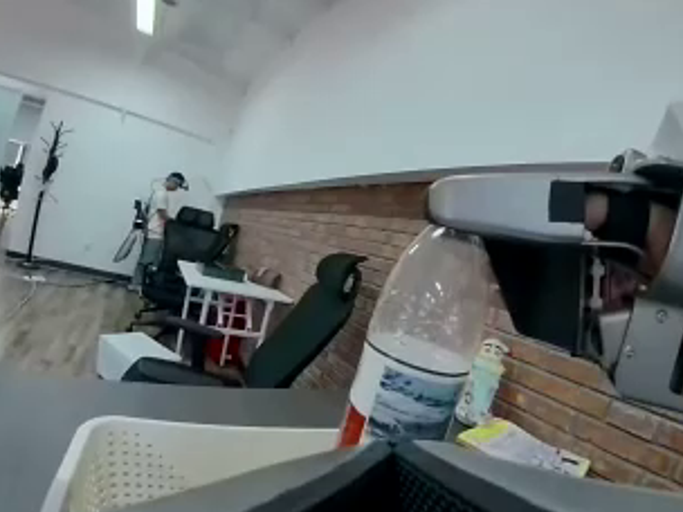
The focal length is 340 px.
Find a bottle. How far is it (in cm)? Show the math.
Pixel: (416, 344)
Edges: (370, 328), (473, 359)
Apparent size = √((473 − 370)² + (359 − 328)²) = 108 px
Actual size ≈ 5.8 cm
Depth = focal length × actual size / apparent size = 340 × 5.8 / 108 = 18.3 cm
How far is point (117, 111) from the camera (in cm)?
345.2
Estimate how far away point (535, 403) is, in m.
0.80
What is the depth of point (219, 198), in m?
4.33
